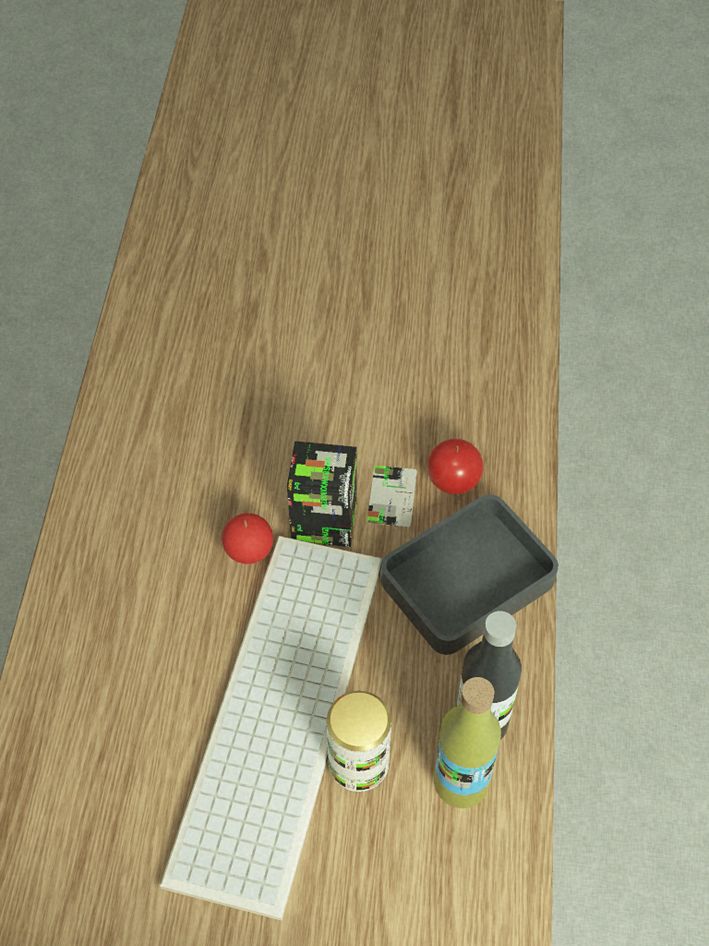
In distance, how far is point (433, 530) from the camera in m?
1.533

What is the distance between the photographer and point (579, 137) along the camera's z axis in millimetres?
3097

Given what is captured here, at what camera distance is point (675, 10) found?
336.9 cm

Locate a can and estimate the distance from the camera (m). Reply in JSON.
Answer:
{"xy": [358, 740], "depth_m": 1.293}

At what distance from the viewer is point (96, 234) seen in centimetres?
291.8

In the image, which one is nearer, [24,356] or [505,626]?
[505,626]

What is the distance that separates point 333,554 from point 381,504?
3.99 inches

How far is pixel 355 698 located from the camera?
1318 mm

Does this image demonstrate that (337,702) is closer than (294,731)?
Yes

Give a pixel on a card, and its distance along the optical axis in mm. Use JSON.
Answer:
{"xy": [391, 496], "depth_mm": 1601}

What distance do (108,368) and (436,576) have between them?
53.3 centimetres

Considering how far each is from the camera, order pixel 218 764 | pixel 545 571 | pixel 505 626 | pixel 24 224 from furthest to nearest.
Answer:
pixel 24 224, pixel 545 571, pixel 218 764, pixel 505 626

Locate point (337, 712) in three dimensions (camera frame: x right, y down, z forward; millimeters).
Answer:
(-17, 244, 1309)

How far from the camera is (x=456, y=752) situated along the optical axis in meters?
1.265

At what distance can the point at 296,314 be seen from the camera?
1.770 metres

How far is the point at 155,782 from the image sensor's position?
1.395 metres

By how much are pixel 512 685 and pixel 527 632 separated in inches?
7.76

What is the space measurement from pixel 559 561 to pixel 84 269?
1240 mm

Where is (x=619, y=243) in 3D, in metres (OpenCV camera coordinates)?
(0.598, -0.517, 2.900)
